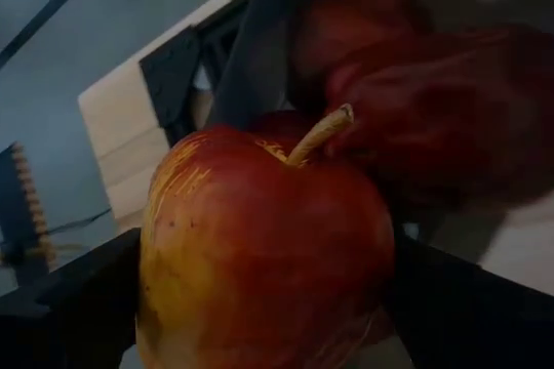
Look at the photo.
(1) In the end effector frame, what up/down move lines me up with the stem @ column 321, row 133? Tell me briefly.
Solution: Target offset 1.6 in up.
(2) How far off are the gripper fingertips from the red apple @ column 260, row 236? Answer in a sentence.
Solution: The red apple @ column 260, row 236 is 1.5 in away.
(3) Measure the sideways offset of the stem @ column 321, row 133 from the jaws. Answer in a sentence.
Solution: It comes to 0.5 in right.
